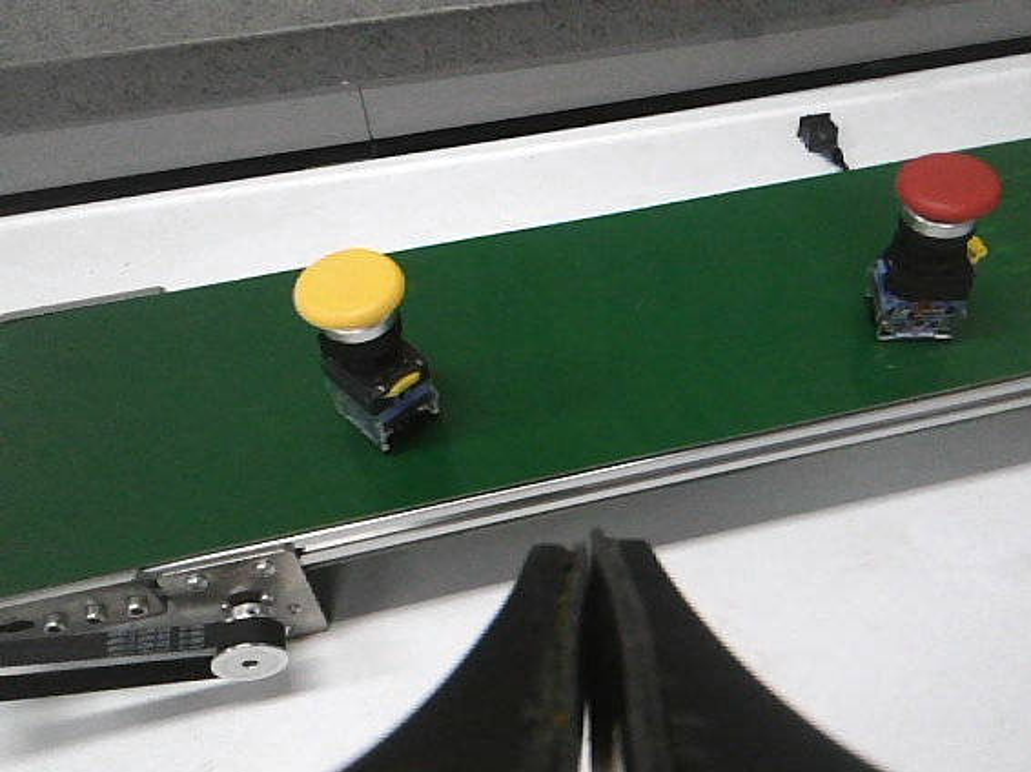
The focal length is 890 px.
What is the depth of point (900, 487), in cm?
42.4
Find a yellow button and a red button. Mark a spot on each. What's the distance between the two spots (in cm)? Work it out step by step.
Yellow button: pixel (354, 286), depth ≈ 31.8 cm
Red button: pixel (953, 190), depth ≈ 34.5 cm
Difference across the image ≈ 22.7 cm
Depth difference = 34.5 - 31.8 = 2.7 cm
Distance = √(difference across the image² + depth difference²) = √(22.7² + 2.7²) = 22.9 cm
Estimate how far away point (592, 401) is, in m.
0.37
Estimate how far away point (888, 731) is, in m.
0.35
